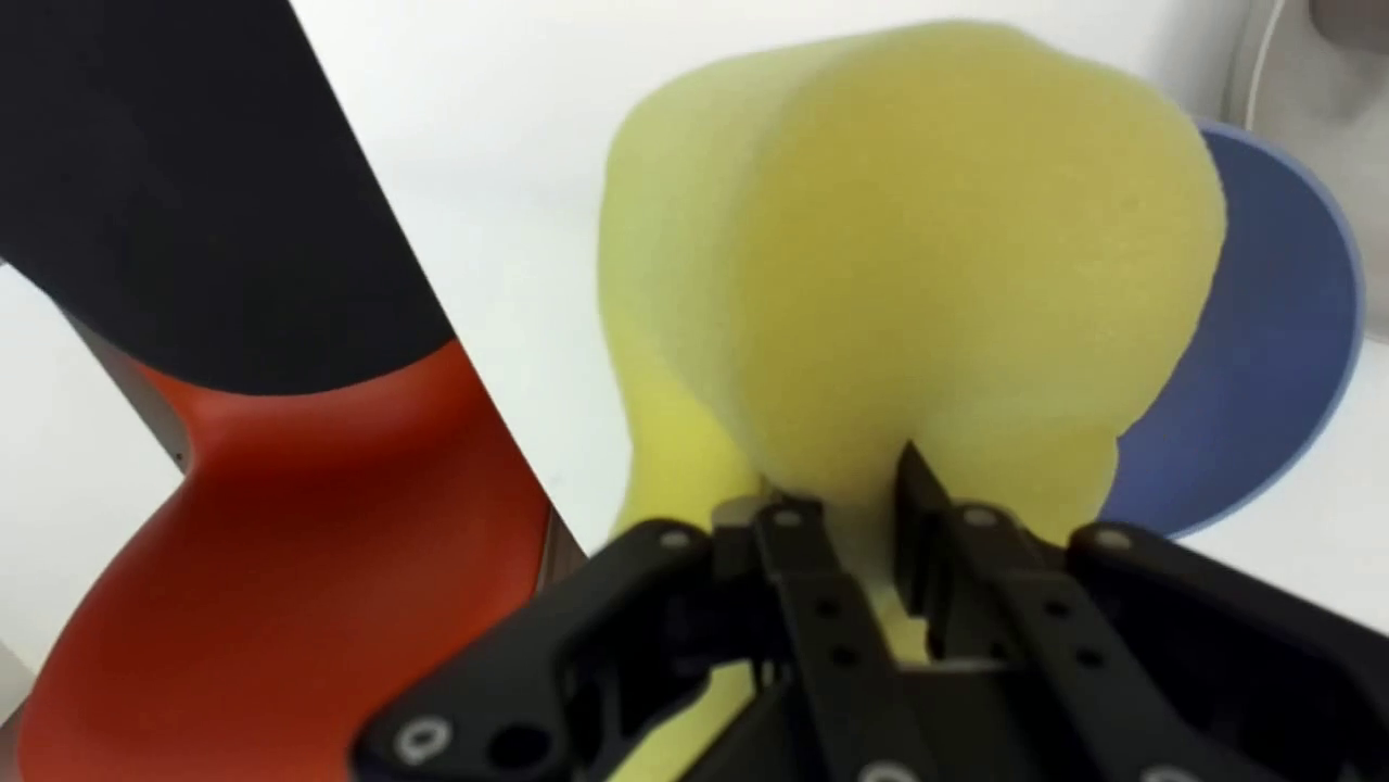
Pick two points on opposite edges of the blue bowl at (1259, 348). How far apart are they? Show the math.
Physical size ≈ 12.1 cm
Edges: (1205, 526), (1298, 164)
Apparent size = sqrt((1298 - 1205)^2 + (526 - 164)^2) = 374 px
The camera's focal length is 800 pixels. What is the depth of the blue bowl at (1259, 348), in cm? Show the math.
Distance = focal length * physical size / apparent size = 800 * 12.1 / 374 = 25.9 cm
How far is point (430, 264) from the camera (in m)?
0.34
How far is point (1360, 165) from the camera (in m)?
0.32
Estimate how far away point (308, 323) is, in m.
0.70
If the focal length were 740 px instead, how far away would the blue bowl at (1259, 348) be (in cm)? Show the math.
Distance = focal length * physical size / apparent size = 740 * 12.1 / 374 = 23.9 cm
